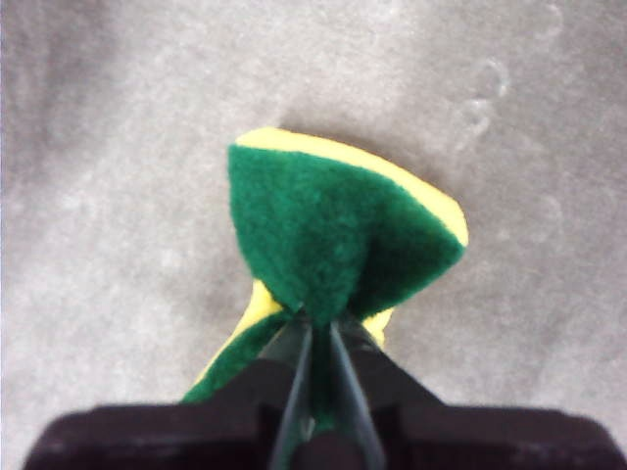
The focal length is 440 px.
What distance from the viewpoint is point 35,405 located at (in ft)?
0.522

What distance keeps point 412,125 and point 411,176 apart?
0.016m

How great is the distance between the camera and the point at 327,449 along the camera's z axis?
6.6cm

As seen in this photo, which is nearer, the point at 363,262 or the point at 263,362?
the point at 263,362

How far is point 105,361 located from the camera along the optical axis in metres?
0.155

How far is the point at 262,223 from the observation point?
0.134 meters

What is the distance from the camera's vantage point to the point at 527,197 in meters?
0.139

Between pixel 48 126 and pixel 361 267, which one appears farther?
pixel 48 126

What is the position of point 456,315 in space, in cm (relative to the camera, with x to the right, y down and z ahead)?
(4.4, 2.7, 14.3)

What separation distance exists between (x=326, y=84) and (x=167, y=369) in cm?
11.0

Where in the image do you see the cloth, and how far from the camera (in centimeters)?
(333, 226), 12.5 centimeters

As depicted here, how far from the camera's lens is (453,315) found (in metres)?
0.143

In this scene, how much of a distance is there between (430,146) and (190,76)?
0.081m

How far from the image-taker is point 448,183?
5.54 inches

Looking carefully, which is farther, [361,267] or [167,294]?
[167,294]

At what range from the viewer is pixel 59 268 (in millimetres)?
155

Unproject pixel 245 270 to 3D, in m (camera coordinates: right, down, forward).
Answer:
(-0.025, 0.012, 0.148)

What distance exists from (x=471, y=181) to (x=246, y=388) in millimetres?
95
